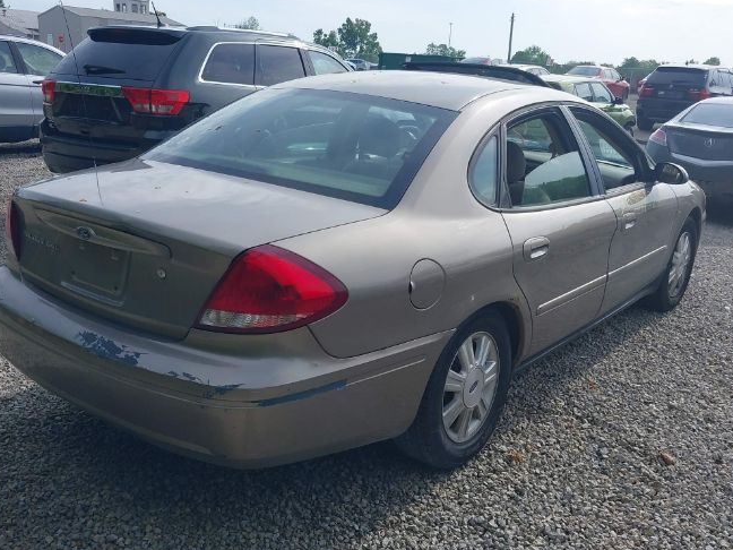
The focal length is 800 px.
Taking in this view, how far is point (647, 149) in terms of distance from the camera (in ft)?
34.0

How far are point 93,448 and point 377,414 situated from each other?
1.29 metres

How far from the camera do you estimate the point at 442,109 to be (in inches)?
140

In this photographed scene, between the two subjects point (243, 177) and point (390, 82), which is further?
point (390, 82)

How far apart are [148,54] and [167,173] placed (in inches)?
157

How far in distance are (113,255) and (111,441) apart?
3.33ft

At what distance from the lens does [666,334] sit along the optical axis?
5.42 m

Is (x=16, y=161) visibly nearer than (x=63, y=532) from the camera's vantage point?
No

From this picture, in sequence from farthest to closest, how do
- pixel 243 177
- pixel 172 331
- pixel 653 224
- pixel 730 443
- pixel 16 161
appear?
1. pixel 16 161
2. pixel 653 224
3. pixel 730 443
4. pixel 243 177
5. pixel 172 331

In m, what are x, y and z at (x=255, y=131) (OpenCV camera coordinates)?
(-0.50, -0.65, 3.64)

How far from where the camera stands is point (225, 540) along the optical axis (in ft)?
9.21

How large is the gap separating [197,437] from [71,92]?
16.5 ft

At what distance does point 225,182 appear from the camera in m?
3.14

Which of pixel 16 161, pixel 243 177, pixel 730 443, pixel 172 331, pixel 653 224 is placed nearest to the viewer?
pixel 172 331

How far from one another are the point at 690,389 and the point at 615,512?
158 cm

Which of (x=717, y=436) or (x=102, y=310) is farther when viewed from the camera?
(x=717, y=436)

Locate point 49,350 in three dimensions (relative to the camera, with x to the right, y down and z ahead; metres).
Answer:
(-1.15, 0.27, 2.89)

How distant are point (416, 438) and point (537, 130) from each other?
1741 mm

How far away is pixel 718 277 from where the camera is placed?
7.10 metres

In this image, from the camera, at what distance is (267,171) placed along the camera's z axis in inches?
129

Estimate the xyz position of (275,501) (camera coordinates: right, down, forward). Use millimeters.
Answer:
(-351, 874, 3070)

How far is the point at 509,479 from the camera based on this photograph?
11.2 feet

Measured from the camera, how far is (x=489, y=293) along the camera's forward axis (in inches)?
128
